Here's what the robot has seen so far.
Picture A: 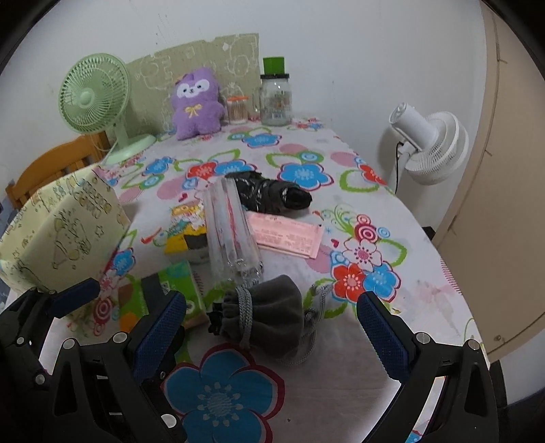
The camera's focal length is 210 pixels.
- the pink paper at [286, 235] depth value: 199mm
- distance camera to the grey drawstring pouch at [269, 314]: 118mm
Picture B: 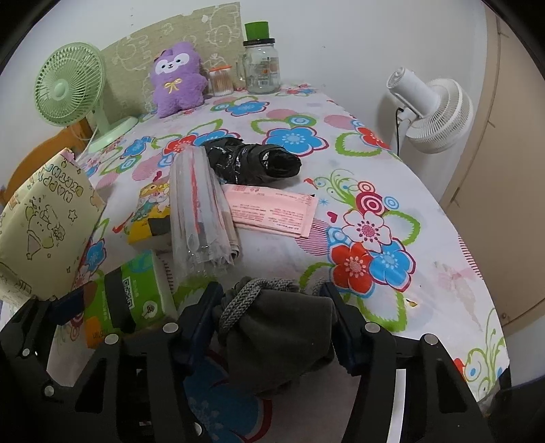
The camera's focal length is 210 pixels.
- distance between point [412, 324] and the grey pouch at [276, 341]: 93mm
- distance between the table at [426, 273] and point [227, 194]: 170mm
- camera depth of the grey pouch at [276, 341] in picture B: 75mm
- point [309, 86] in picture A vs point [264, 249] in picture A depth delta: 326mm
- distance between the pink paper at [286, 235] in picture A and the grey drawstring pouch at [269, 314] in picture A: 94mm
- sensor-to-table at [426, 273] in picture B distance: 122mm
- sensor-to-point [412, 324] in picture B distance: 102mm
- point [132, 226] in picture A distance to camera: 236mm
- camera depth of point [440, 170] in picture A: 444mm
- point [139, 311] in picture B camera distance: 101mm
